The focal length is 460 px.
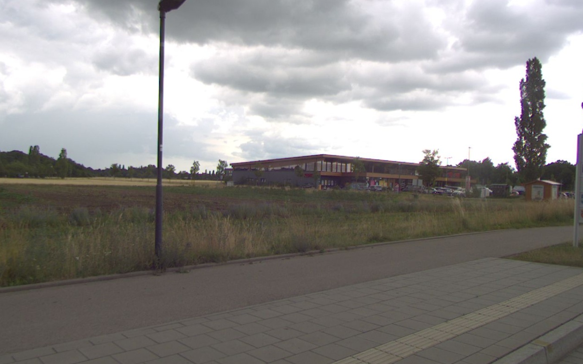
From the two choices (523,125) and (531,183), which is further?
(523,125)

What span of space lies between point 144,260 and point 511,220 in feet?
49.3

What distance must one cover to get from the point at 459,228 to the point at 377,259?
717 centimetres

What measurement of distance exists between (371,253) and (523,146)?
59.1 metres

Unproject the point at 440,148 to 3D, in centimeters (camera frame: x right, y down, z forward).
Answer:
(2218, -472, 7124)

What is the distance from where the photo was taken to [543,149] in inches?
2384

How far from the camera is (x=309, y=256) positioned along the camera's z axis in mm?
8943

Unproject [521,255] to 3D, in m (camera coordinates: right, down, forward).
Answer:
(4.56, 1.42, 9.63)

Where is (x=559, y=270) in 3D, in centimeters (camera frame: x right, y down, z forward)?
(424, 137, 773)

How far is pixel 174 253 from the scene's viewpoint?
735 centimetres

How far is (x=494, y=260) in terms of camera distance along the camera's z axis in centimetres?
873

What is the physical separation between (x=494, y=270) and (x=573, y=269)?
128 centimetres

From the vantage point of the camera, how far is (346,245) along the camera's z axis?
10286 mm

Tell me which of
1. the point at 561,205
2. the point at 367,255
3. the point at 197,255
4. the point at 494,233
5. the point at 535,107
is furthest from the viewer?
the point at 535,107

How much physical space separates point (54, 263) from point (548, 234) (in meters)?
13.5

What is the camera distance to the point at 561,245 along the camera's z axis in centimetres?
1069

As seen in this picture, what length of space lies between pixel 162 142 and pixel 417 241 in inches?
275

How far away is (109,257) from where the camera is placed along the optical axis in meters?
6.90

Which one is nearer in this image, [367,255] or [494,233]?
[367,255]

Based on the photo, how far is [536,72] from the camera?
60.6 m

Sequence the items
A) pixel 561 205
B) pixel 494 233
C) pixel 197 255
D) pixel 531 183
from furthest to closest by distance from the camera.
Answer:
pixel 531 183
pixel 561 205
pixel 494 233
pixel 197 255

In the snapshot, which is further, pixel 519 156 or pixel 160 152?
pixel 519 156

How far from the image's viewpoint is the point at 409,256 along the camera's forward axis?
30.3 feet
